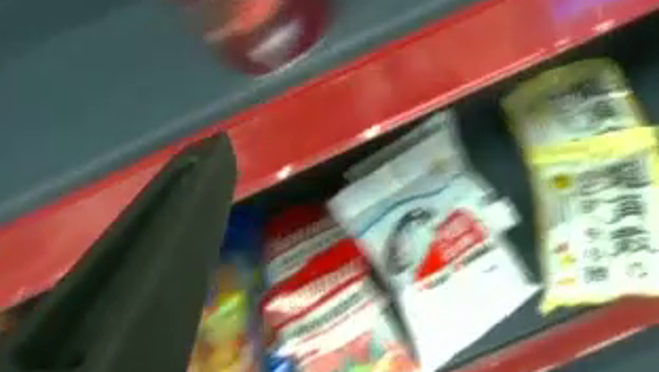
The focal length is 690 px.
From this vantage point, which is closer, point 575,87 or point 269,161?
point 269,161

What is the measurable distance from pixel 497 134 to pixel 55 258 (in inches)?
21.01

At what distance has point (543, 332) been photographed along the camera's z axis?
657 mm

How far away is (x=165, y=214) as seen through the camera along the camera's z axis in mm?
111

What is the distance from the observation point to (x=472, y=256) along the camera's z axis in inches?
27.47

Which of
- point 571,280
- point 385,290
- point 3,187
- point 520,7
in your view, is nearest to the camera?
point 520,7

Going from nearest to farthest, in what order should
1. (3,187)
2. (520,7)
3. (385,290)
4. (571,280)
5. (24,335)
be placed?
(24,335) < (520,7) < (3,187) < (571,280) < (385,290)

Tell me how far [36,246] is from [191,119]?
109 millimetres

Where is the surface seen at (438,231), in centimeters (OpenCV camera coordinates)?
(11.3, 4.8, 71.8)

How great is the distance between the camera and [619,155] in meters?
0.70

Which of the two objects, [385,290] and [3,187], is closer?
[3,187]

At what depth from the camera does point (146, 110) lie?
15.72 inches

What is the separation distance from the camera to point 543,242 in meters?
0.68

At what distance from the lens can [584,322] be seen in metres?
0.65

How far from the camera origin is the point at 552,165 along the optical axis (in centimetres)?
72.7

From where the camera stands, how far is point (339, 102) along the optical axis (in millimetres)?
359

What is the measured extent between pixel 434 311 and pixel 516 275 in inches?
3.56

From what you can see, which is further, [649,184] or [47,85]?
[649,184]

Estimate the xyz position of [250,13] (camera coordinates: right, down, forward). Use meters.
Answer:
(-0.035, -0.079, 0.338)

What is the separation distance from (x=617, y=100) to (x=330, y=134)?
486mm

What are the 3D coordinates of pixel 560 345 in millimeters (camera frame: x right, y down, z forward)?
(226, 158, 660)

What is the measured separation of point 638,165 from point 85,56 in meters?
0.51

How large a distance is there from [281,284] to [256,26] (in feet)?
1.57
